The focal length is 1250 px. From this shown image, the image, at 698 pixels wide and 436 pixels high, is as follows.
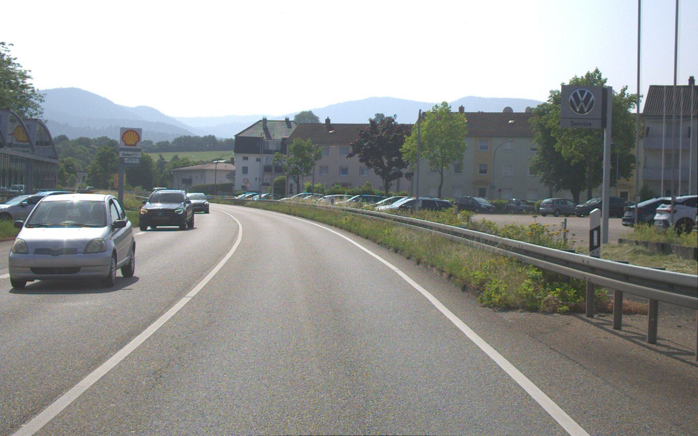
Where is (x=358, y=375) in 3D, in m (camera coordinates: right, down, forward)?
(0.10, 1.36, 10.55)

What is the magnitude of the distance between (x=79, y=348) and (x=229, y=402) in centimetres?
355

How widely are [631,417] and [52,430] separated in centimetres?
391

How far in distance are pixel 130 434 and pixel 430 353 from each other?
4712 millimetres

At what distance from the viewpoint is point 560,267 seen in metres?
16.4

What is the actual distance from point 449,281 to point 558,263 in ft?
17.1

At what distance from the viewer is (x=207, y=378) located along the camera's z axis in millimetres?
10316

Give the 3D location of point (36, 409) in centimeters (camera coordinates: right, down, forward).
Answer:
(-219, 138, 882)

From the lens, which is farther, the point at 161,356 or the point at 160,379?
the point at 161,356

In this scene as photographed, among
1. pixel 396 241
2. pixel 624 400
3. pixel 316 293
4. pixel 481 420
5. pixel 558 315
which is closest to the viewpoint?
pixel 481 420

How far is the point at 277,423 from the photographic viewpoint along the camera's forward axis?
837 cm

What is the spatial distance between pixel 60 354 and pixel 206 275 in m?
11.5

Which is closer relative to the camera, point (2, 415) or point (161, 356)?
point (2, 415)

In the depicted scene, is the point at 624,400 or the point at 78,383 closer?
the point at 624,400

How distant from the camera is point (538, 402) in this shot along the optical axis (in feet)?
30.2

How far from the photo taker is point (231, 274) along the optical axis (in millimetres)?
23475

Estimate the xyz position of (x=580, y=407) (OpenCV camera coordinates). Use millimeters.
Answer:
(1708, 1403, 9087)

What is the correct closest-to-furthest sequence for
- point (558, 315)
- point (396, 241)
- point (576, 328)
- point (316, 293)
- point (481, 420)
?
point (481, 420)
point (576, 328)
point (558, 315)
point (316, 293)
point (396, 241)

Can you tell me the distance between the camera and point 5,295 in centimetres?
1919

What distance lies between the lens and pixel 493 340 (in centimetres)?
1326

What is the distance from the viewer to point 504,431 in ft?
26.5

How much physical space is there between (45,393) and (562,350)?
5314 millimetres

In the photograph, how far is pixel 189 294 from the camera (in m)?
18.8
